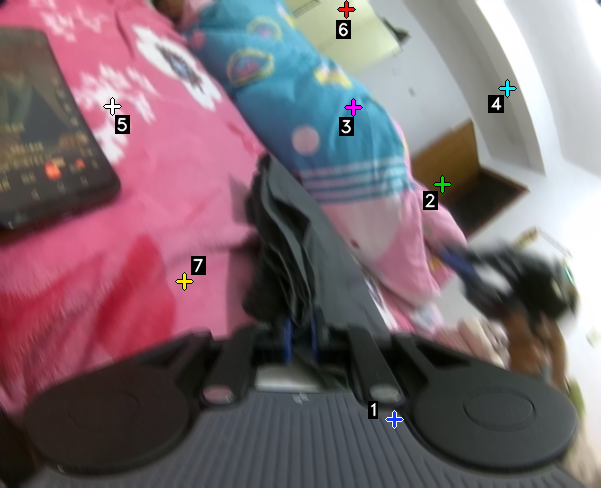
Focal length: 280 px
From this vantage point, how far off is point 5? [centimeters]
About 14.0 centimetres
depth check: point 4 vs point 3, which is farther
Point 4
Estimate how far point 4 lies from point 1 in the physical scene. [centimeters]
About 287.5 centimetres
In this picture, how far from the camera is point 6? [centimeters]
About 145.2 centimetres
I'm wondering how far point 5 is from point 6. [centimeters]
About 212.2 centimetres
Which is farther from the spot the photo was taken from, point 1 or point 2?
Point 2
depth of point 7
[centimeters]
About 12.9 centimetres
